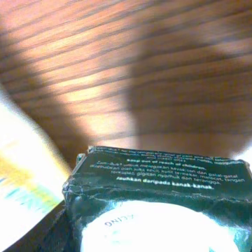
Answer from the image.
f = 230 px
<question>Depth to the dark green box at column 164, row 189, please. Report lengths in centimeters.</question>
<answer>Maybe 6.4 cm.</answer>
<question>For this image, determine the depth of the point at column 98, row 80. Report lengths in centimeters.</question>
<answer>Depth: 11.5 cm.</answer>
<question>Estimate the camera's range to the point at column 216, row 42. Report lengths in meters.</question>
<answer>Maybe 0.081 m.</answer>
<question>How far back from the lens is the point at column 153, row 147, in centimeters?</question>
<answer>Close to 12.0 cm.</answer>
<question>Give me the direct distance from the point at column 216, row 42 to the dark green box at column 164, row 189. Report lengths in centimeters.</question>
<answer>They're about 5.7 cm apart.</answer>
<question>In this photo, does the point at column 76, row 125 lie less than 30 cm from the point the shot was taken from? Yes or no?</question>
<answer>yes</answer>
